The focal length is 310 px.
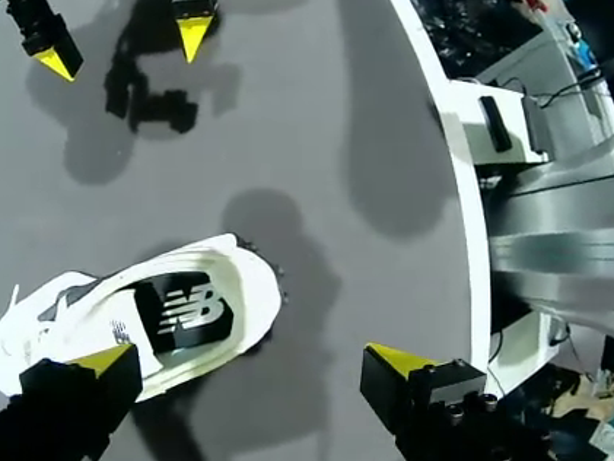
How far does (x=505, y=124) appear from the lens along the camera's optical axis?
668 millimetres

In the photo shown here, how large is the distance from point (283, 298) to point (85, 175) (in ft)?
0.721

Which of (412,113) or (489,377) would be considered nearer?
(412,113)

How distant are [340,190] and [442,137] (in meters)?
0.155

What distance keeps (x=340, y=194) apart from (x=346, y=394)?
20.1 cm

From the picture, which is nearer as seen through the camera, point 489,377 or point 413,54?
point 413,54

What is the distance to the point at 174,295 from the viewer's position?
212mm

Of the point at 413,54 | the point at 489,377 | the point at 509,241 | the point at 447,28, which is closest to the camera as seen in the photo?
the point at 413,54

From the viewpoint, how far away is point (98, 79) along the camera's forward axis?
23.6 cm

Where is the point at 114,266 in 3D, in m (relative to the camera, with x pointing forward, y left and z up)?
(0.235, 0.169, -0.032)

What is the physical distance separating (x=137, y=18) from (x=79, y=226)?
24.2cm

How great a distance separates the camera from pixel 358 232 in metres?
0.295

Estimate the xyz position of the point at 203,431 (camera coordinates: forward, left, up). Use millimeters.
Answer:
(245, 95, -199)

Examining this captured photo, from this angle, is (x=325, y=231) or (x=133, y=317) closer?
(x=133, y=317)

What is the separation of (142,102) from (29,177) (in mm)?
142

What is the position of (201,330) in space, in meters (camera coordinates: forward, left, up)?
(0.210, 0.076, -0.074)

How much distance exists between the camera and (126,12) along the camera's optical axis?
9.62 inches

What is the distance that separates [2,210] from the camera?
20.1 cm

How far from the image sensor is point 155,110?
251mm

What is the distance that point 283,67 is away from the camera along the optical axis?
28.7cm

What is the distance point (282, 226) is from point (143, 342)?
15.6cm

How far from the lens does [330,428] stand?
27.8cm

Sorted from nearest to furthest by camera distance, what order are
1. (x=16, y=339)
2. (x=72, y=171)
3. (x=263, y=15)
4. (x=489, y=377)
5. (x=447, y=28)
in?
(x=16, y=339) → (x=72, y=171) → (x=263, y=15) → (x=489, y=377) → (x=447, y=28)
